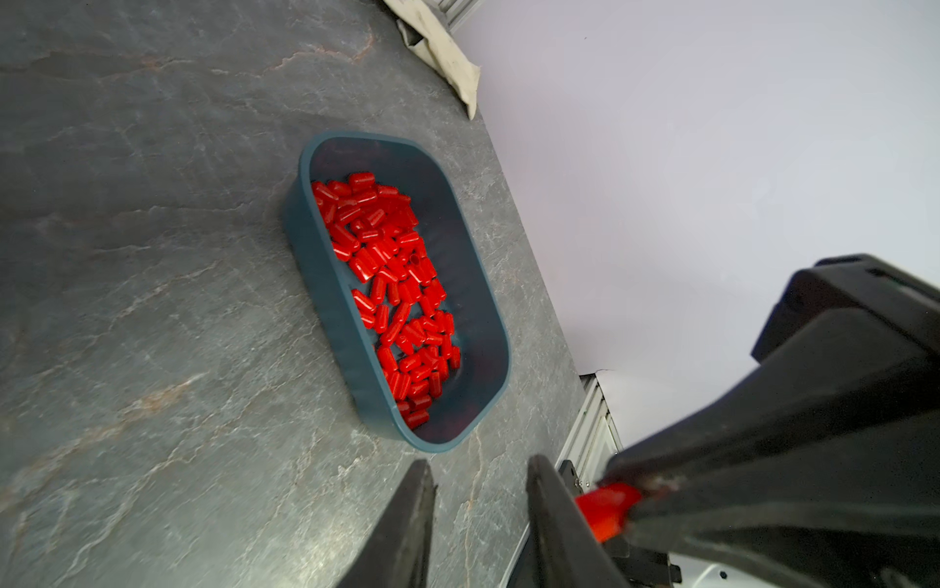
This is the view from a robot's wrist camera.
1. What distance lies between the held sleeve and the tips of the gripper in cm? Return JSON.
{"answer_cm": 3.5}
